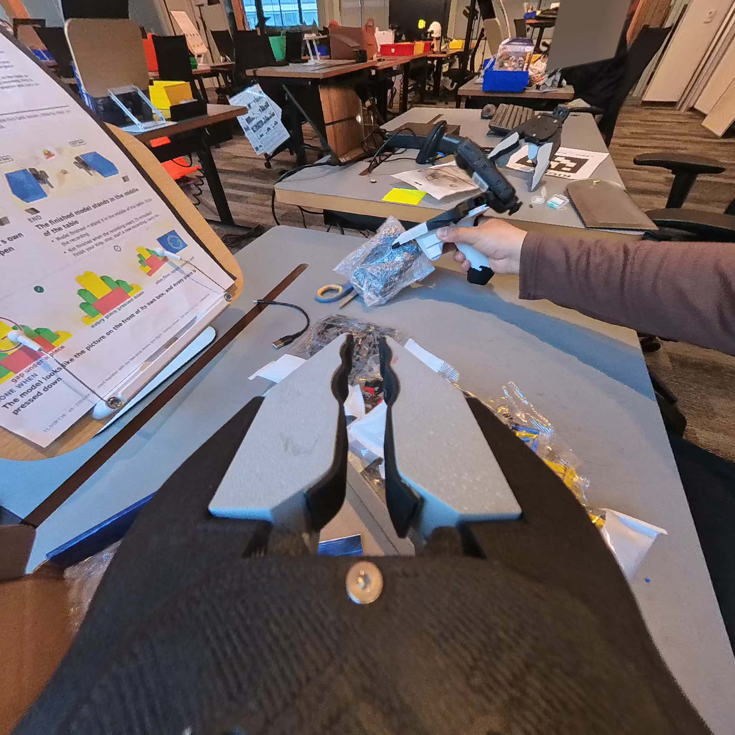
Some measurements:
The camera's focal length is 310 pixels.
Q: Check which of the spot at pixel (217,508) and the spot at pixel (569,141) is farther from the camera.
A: The spot at pixel (569,141).
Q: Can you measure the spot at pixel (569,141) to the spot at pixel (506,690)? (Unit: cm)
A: 135.7cm or so.
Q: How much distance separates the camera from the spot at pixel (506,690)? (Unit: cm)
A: Roughly 4.0cm.
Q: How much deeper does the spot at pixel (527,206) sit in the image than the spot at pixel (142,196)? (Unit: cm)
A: The gap is 24.8cm.
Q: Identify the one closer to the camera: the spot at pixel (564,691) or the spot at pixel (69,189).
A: The spot at pixel (564,691), by the look of it.
